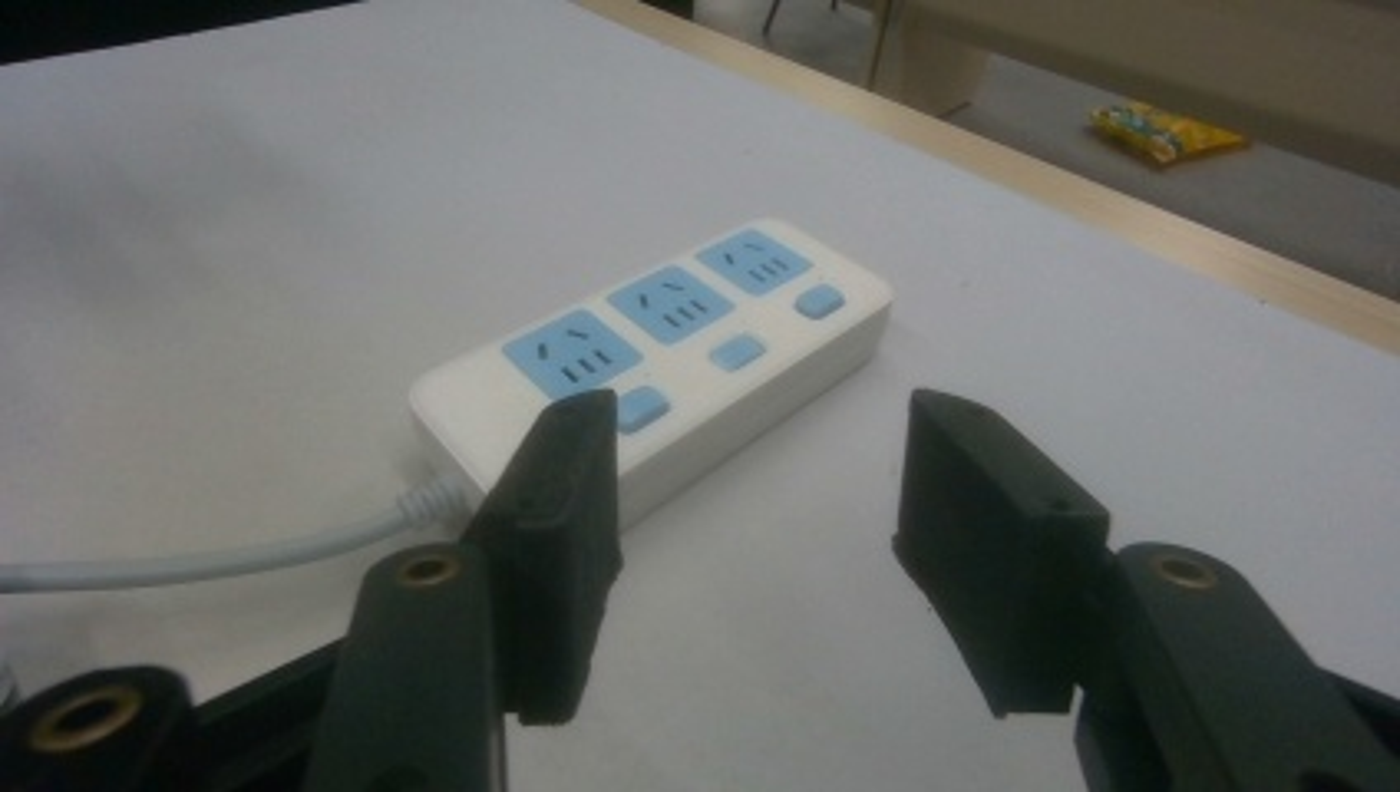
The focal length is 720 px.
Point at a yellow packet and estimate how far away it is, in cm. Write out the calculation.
Position in the image: (1160, 133)
Endpoints: (1091, 114), (1210, 152)
Size in the image = sqrt((1210 - 1091)**2 + (152 - 114)**2) = 125 px
Physical size ~ 34.4 cm
Depth = focal length * physical size / size in the image = 720 * 34.4 / 125 = 198.1 cm
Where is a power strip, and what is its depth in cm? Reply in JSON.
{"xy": [718, 338], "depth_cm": 24.1}
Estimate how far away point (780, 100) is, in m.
0.451
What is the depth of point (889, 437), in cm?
25.5
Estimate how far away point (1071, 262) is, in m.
0.342
